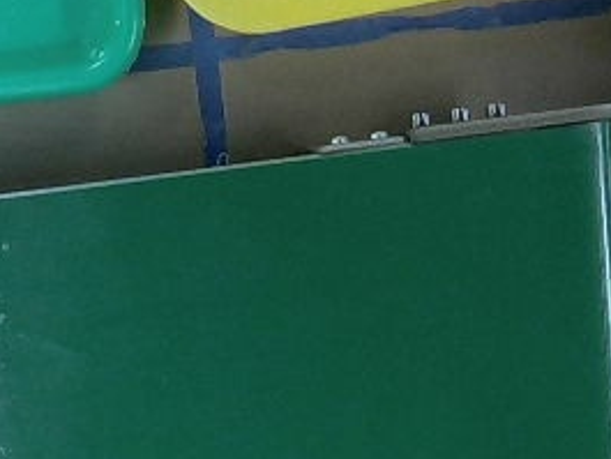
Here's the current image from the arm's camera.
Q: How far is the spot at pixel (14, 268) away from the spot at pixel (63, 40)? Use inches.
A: 4.3 in.
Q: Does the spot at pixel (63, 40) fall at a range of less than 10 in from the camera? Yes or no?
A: No.
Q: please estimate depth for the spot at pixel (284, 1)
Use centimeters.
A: 43.1 cm.
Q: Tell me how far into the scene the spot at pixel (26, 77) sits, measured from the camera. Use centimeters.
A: 42.8 cm.
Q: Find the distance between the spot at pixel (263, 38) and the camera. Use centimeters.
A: 46.1 cm.
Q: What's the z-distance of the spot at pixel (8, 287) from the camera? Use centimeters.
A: 39.3 cm.
